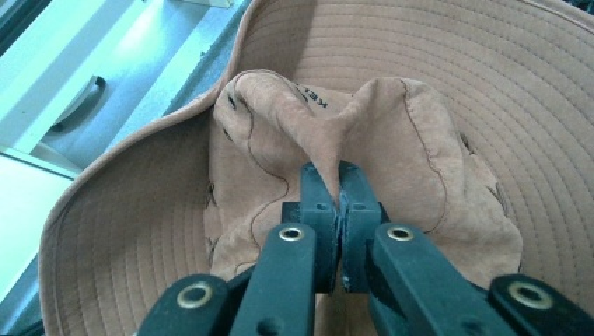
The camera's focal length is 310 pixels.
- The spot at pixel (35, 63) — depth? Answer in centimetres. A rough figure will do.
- 109 cm.
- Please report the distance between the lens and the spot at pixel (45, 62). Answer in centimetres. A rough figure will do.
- 112 cm.
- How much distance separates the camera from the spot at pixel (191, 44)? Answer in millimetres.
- 1630 mm.
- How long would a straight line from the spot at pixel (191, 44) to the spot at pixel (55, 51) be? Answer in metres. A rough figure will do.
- 0.65 m.
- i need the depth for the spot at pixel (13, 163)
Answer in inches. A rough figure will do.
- 44 in.
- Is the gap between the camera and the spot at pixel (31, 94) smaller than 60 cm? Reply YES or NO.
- NO.
